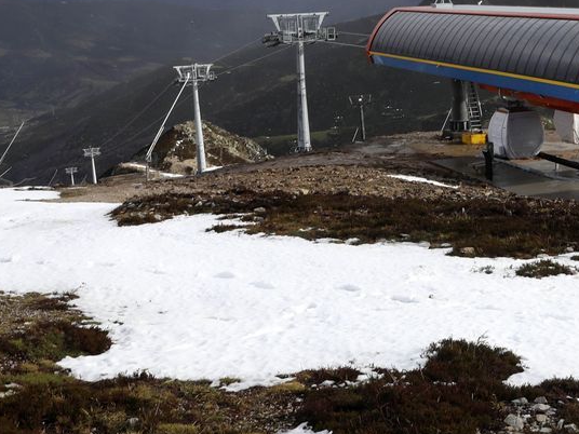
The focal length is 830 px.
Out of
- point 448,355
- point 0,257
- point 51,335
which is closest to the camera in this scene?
point 448,355

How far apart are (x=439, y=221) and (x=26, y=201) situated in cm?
2236

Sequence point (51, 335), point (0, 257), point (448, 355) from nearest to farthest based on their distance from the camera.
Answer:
point (448, 355), point (51, 335), point (0, 257)

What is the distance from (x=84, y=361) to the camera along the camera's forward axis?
17.6 meters

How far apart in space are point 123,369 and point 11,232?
16746mm

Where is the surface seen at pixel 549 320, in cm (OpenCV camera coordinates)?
(578, 230, 1780)

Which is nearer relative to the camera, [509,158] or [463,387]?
[463,387]

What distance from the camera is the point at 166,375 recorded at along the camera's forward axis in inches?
645

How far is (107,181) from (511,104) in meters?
34.3

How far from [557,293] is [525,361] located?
5060 millimetres

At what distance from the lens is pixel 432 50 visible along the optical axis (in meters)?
52.8

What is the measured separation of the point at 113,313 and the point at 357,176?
21378 millimetres

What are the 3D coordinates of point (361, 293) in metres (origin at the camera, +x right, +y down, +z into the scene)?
(1.87, 1.96, 21.17)

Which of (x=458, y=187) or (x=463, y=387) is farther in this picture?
(x=458, y=187)

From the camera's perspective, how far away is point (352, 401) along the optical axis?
546 inches

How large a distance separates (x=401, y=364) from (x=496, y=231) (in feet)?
39.8

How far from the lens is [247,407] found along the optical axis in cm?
1444

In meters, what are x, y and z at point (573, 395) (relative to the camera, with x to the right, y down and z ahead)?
(4.82, 3.05, 13.54)

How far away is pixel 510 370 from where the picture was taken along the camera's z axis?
48.8 ft

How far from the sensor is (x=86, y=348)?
1822 cm

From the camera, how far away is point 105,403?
14.6 metres

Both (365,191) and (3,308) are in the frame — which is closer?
(3,308)

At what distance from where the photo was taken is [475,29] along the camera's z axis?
48669 millimetres
